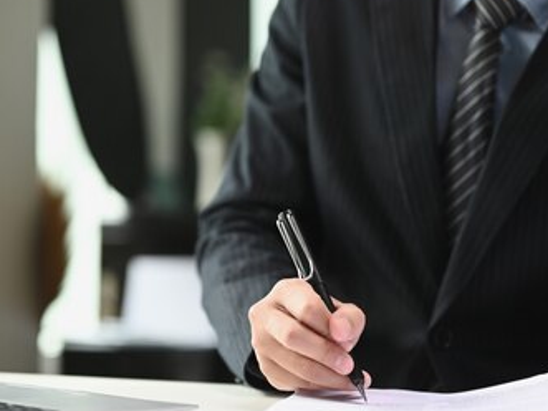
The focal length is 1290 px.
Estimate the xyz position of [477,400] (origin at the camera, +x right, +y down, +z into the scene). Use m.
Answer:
(0.19, 0.18, 1.20)

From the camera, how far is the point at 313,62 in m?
1.80

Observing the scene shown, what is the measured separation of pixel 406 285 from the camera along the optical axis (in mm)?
1696

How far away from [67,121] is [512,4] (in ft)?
13.1

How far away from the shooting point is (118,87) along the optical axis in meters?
5.66

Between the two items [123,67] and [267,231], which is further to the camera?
[123,67]

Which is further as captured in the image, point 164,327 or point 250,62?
point 250,62

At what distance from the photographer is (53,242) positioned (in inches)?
192

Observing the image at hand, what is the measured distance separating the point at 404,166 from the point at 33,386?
0.60 metres

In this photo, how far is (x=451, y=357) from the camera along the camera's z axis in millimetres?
1633

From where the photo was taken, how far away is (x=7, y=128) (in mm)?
4657

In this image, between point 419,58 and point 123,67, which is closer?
point 419,58

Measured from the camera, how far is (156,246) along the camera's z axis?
5.15 metres

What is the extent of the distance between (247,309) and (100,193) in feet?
14.4

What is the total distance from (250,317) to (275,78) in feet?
2.04

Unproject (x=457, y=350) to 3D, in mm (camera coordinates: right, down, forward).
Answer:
(233, 184, 1634)

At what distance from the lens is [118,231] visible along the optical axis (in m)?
5.19

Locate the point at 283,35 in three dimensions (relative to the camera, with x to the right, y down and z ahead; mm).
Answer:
(14, -246, 1868)

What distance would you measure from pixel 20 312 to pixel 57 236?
327 mm

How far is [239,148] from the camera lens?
186 cm

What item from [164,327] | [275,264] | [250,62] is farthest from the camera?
[250,62]

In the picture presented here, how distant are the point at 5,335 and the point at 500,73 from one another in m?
3.24

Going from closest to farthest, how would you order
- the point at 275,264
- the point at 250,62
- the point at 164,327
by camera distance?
the point at 275,264 → the point at 164,327 → the point at 250,62
